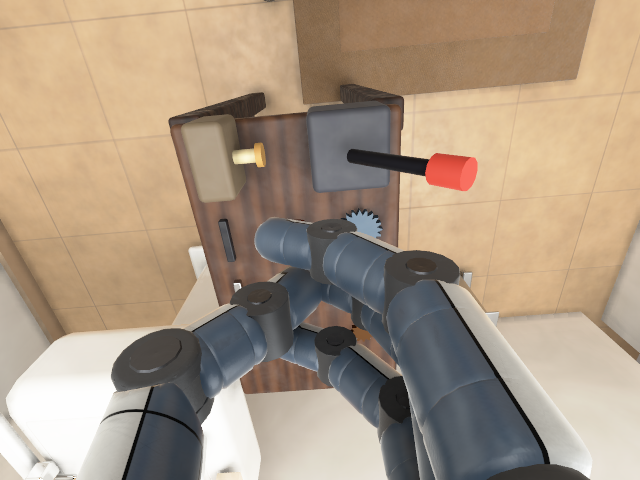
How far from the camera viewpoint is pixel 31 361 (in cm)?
166.6

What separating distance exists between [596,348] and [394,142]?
174.2cm

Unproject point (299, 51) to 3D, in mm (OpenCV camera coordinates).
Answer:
(-77, -708, 1229)

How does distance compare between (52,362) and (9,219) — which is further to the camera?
(9,219)

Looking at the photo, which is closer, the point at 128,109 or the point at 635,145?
the point at 128,109

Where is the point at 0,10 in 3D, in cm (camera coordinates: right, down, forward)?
(-114.5, -82.3, 117.3)

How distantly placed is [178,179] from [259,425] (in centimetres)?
112.5

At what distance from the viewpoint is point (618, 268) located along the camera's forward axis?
170.4 cm

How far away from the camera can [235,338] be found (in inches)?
3.73

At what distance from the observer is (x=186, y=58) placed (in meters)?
1.248

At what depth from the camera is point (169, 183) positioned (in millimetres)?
1469

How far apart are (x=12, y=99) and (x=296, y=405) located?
67.83 inches

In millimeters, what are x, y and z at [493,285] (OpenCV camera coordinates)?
(924, 242, 1743)

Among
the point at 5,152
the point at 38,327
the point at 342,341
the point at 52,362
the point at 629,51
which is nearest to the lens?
the point at 342,341

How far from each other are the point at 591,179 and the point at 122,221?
2.176m

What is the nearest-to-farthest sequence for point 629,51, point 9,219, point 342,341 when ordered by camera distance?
point 342,341
point 629,51
point 9,219

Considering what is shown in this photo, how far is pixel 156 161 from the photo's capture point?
1.423m

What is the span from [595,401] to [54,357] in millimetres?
1914

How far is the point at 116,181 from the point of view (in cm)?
146.1

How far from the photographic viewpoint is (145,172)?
144.5 cm

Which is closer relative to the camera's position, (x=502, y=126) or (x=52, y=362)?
(x=52, y=362)

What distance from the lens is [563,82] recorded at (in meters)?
1.302

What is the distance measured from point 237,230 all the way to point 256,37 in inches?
36.99
